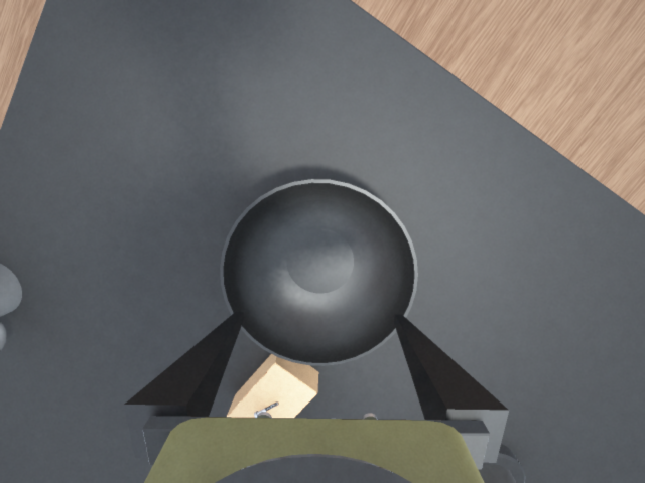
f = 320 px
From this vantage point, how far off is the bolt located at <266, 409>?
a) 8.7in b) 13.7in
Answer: b) 13.7in
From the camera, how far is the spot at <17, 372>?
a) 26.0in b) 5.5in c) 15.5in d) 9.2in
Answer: c) 15.5in
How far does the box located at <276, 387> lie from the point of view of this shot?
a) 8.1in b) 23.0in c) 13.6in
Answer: c) 13.6in
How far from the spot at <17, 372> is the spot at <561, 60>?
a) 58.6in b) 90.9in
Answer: a) 58.6in
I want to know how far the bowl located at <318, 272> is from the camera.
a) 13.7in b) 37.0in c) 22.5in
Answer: a) 13.7in
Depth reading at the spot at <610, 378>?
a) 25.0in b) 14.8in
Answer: b) 14.8in
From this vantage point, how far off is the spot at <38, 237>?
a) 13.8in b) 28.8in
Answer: a) 13.8in
